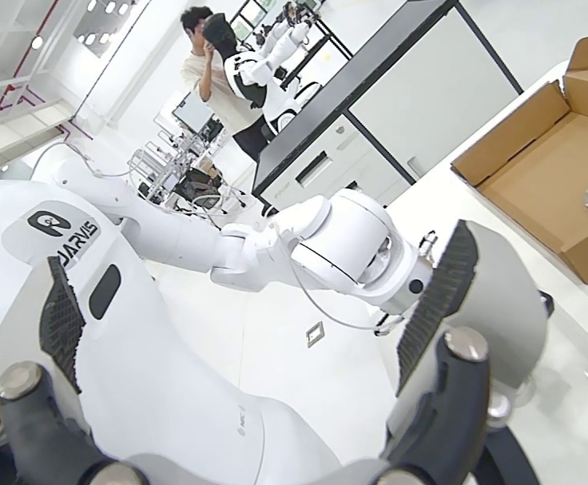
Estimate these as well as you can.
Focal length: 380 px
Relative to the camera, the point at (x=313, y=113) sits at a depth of 121 centimetres.
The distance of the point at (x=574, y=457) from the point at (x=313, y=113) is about 106 centimetres.
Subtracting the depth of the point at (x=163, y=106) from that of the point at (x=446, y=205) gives -447 centimetres.
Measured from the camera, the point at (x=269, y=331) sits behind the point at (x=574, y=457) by 207 centimetres.
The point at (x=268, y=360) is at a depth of 223 centimetres.
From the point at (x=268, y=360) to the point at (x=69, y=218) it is 202 centimetres.
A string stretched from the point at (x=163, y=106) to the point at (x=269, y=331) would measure 410 centimetres.
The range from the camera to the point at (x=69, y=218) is 33 centimetres.
